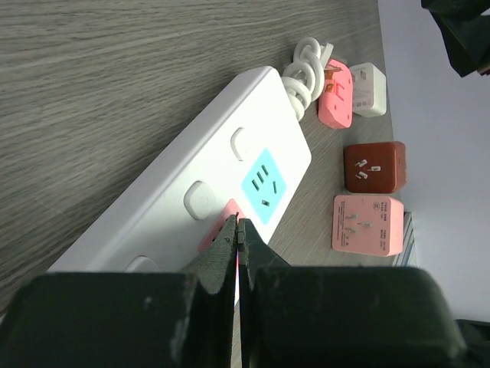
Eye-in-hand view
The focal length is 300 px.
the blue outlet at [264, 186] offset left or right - 1.5 centimeters to the right.
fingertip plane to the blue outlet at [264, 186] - 3.0 centimeters.
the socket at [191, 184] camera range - 13.3 centimeters.
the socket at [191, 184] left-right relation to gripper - Left.
